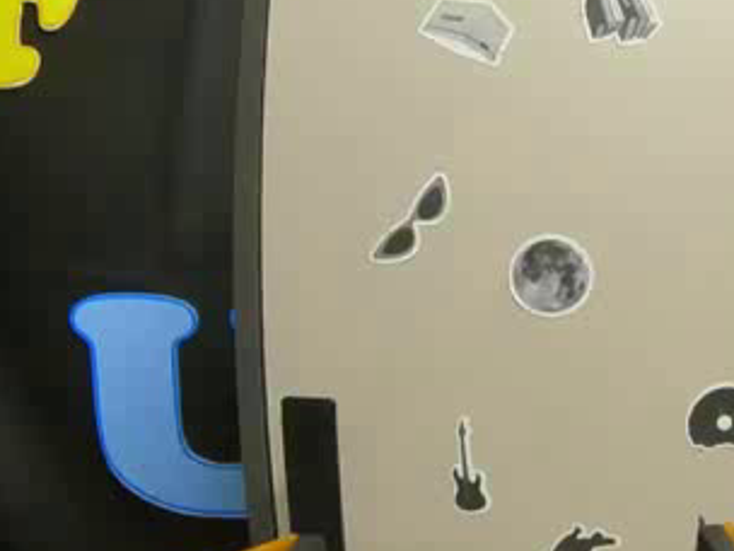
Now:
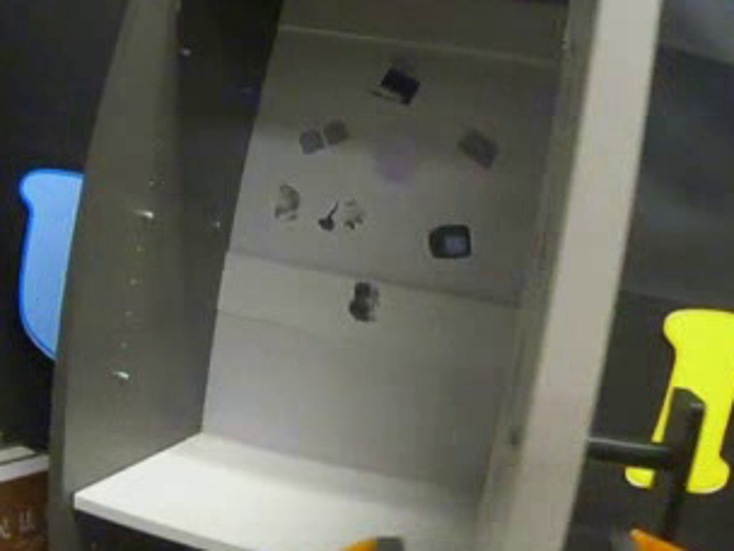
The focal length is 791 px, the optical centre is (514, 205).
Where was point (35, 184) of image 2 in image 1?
[89, 314]
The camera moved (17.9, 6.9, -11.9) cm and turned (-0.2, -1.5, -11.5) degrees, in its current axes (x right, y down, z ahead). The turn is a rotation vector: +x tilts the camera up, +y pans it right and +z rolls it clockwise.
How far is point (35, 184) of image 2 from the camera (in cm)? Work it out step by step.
Same point in image 1: (89, 314)
Lens distortion: too large to triangulate
Depth ~ 94.7 cm
